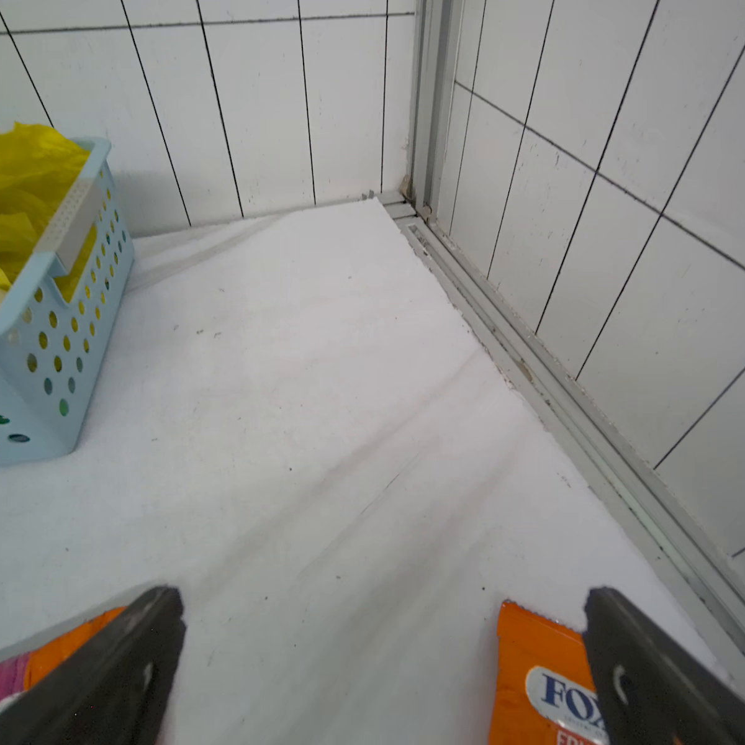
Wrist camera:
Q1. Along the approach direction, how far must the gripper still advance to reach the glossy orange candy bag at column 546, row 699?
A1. 0.023 m

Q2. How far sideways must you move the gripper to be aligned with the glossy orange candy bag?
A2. 0.058 m to the right

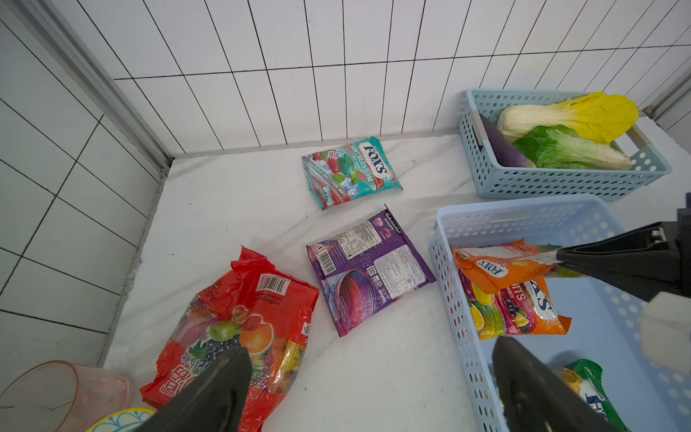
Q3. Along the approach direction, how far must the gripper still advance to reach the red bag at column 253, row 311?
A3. 0.147 m

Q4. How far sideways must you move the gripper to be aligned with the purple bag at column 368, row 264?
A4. 0.016 m to the right

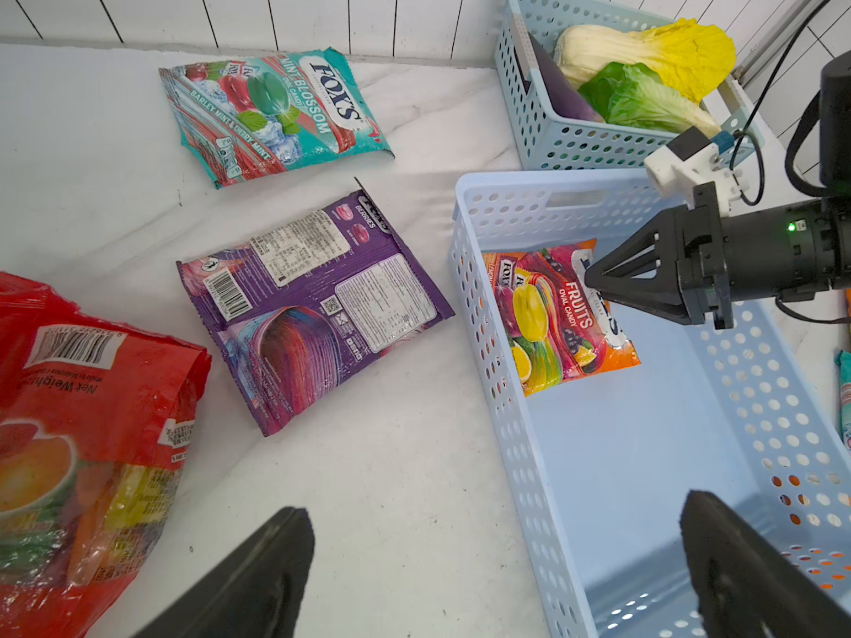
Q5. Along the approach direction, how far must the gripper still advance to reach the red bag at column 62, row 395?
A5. 0.086 m

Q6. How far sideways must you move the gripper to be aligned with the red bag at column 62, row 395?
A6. 0.209 m to the left

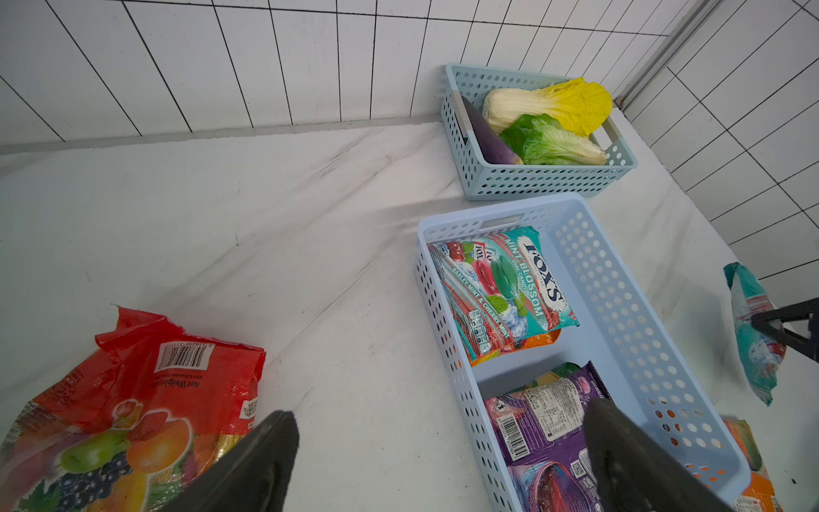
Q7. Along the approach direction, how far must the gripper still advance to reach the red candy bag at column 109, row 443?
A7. 0.061 m

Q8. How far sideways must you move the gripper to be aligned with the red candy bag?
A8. 0.218 m to the left

